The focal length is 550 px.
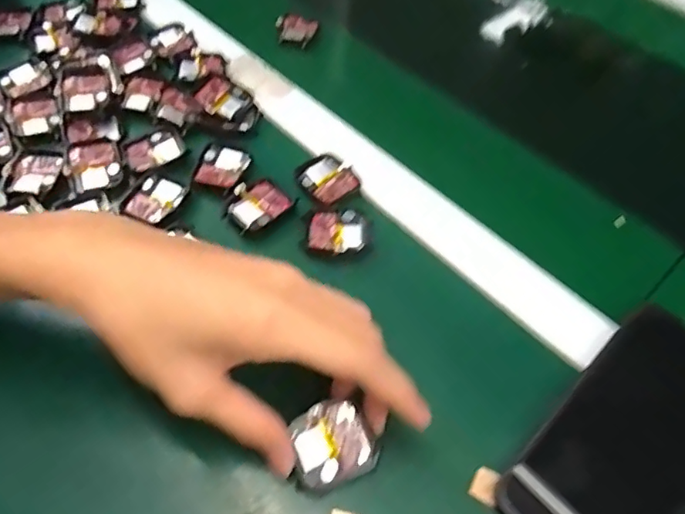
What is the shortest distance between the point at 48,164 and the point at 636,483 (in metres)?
0.416

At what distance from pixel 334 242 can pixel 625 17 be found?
613 mm

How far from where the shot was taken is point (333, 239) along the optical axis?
1.187 feet

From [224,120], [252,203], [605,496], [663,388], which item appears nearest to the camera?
[605,496]

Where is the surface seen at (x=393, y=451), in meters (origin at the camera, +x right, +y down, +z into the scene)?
(0.028, 0.105, 0.294)

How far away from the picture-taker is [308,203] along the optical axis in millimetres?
380

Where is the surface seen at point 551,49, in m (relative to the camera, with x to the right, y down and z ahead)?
(0.434, -0.429, 1.131)

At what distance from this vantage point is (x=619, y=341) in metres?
0.319

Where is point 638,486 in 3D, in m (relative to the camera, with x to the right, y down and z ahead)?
(0.149, 0.115, 0.274)

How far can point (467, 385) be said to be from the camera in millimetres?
309

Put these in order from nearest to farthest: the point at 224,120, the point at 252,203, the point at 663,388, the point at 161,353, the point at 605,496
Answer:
the point at 161,353
the point at 605,496
the point at 663,388
the point at 252,203
the point at 224,120

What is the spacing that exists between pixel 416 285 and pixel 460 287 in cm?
2.8

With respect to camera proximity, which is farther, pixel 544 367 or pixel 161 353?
pixel 544 367

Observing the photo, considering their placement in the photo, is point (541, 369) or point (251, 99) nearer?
point (541, 369)

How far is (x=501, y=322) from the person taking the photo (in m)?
0.330

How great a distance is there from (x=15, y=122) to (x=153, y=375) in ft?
0.913

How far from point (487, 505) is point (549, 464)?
3.8 cm

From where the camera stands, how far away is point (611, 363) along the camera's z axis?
0.311 m

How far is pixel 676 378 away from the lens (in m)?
0.307

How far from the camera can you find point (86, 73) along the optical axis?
1.419 ft

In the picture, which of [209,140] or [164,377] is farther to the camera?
[209,140]

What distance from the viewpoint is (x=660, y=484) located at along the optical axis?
275 millimetres

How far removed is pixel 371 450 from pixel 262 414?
61 mm
